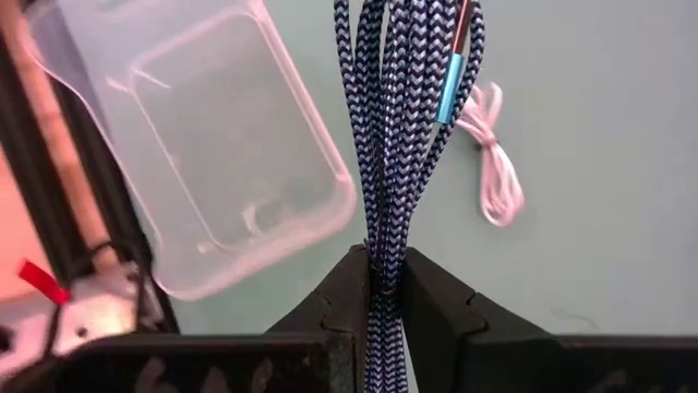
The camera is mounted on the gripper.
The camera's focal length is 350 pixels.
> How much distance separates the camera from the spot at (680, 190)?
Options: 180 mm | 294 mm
294 mm
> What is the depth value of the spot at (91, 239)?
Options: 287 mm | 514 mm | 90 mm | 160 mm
287 mm
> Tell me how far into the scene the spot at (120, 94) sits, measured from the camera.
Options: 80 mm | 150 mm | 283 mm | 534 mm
283 mm
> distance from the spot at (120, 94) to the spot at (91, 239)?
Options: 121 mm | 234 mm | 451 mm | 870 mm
121 mm
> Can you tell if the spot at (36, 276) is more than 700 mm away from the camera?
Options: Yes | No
No
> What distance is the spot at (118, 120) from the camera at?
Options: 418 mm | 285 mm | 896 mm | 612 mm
285 mm
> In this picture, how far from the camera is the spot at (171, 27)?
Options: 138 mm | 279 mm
279 mm
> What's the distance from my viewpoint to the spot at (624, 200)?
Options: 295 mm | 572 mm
295 mm
